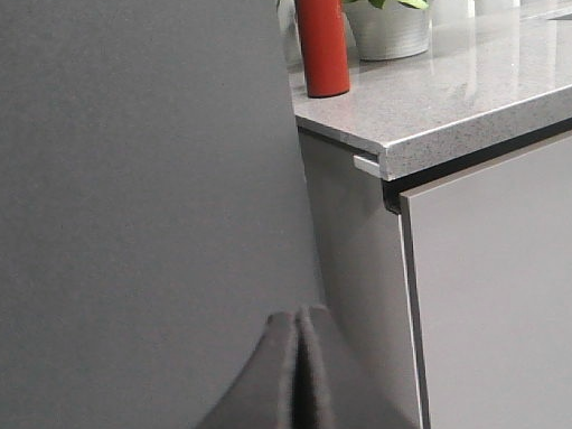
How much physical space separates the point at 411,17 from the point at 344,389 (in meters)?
1.060

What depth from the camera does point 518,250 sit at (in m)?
0.754

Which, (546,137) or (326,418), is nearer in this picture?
(326,418)

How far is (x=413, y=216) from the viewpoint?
26.10 inches

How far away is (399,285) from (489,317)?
155 millimetres

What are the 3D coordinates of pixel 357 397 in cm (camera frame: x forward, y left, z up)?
(8.0, -1.0, -2.6)

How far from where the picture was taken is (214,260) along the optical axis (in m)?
0.523

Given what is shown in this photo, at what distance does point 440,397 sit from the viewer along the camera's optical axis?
0.767 meters

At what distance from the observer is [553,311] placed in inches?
32.42

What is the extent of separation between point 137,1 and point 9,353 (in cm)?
27.6

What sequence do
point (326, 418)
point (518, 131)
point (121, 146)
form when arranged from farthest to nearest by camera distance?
point (518, 131), point (121, 146), point (326, 418)

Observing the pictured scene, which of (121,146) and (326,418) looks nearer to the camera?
(326,418)

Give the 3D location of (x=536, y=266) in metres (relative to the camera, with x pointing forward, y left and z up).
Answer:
(0.778, -0.356, -0.073)

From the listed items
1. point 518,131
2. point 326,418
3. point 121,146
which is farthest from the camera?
point 518,131

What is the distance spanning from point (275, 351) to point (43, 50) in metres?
0.343

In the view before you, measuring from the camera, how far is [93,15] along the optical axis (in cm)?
38.4

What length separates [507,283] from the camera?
2.504ft

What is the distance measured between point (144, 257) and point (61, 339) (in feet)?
0.291

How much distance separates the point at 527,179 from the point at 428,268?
0.184 m

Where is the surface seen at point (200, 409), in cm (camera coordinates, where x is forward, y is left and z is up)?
(55.0, 8.3, -19.1)

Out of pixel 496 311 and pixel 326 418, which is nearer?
pixel 326 418

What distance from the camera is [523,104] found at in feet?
2.164

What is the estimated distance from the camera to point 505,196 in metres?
0.717
